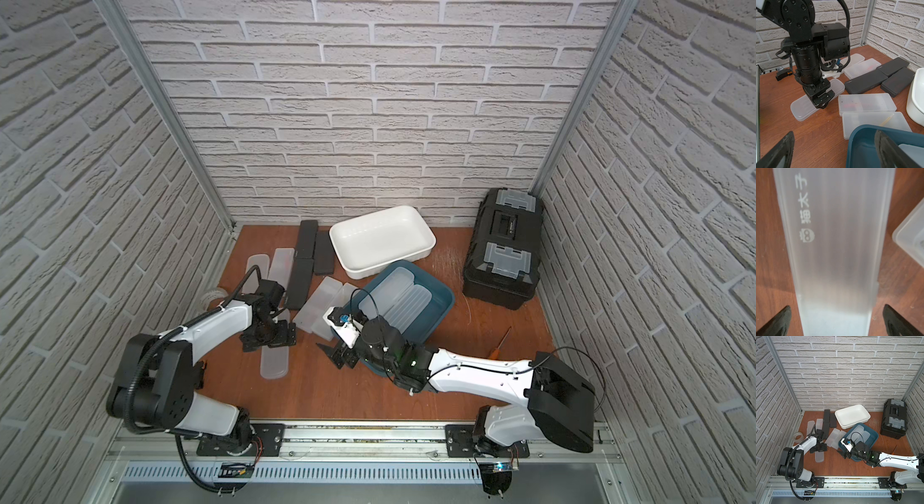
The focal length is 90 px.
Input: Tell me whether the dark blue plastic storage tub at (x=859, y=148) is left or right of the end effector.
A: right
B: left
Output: A: right
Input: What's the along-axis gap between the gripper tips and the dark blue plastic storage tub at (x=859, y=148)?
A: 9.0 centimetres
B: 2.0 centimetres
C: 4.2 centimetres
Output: A: 9.0 centimetres
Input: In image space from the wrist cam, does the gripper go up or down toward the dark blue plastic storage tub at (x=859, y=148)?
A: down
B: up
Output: A: down
